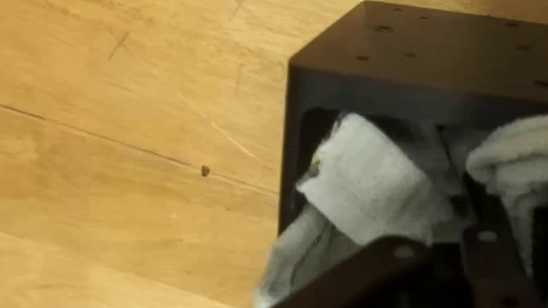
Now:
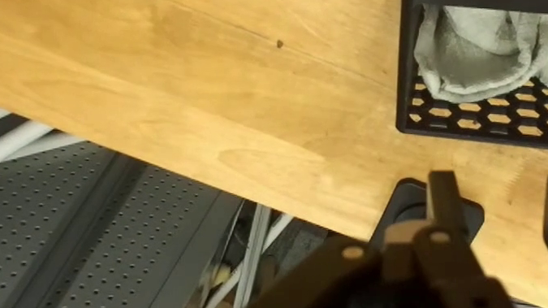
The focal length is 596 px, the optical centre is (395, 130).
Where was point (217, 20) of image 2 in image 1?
[122, 145]
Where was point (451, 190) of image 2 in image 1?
on the gripper
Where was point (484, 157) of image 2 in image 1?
out of view
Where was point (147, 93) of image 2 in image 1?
[35, 248]
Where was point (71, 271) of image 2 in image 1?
out of view
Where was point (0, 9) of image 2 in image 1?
out of view
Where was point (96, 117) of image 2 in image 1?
out of view
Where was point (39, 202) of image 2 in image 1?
out of view
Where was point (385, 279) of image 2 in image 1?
on the gripper
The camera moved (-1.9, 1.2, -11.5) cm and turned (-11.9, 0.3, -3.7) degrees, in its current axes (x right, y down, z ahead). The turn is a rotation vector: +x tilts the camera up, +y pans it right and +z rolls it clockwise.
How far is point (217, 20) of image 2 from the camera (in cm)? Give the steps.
Match in image 1: (122, 145)
Lens distortion: small
With the camera's turn undone = (122, 145) rotated by (11.9, -0.3, 3.7) degrees = (116, 2)
Shift in x = 116 - 217 = -101 px
Pixels from centre = 116 - 395 = -279 px
Depth = (focal length · move right - pixels from centre · move ahead) / shift = (596 · (-1.9) - (-279) · (-11.5)) / (-101) = (-1132.4 - 3208.5) / (-101) = -4340.9 / (-101) = 43.0 cm
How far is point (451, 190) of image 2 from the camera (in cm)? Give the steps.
Match in image 1: it moves with the camera, so can't triangulate
Estimated depth ≈ 15.4 cm
